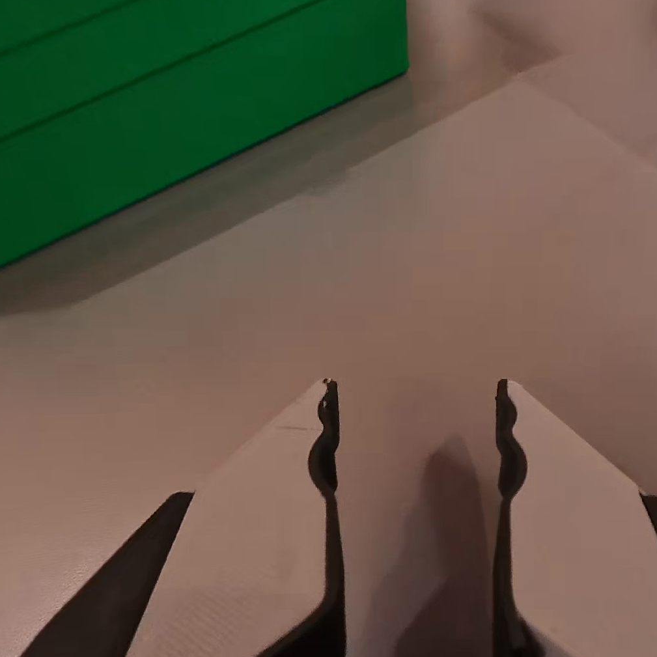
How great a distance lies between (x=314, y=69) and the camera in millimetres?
306

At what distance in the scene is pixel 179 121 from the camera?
0.291 m

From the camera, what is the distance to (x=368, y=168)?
0.287m

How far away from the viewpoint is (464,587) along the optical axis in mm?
144

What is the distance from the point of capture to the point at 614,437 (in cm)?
16.1

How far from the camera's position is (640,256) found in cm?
20.8

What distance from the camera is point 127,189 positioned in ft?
0.981

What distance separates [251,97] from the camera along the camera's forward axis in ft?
0.984

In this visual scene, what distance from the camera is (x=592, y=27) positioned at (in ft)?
1.055

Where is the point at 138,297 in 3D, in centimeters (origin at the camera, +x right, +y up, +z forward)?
(-8.1, 0.9, 26.7)

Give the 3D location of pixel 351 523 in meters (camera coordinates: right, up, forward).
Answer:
(0.009, -0.067, 0.168)

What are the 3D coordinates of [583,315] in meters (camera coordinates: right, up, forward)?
(0.102, 0.004, 0.196)

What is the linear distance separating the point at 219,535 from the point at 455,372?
0.131m
